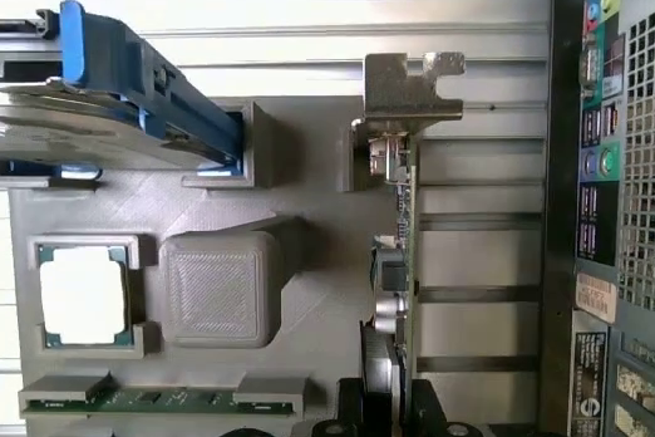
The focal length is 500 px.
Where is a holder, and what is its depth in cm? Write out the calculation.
Location: (221, 283)
Endpoints: (219, 231), (227, 347)
Apparent span = √((227 - 219)² + (347 - 231)²) = 116 px
True span ≈ 2.9 cm
Distance = focal length × true span / apparent span = 500 × 2.9 / 116 = 12.5 cm
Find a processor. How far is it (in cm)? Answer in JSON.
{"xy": [83, 298], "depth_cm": 25.1}
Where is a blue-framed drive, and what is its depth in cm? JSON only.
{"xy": [134, 75], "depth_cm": 11.0}
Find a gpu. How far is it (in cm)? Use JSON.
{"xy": [394, 288], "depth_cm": 14.9}
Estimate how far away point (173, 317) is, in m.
0.123
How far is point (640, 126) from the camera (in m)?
0.191
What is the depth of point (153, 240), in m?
0.263
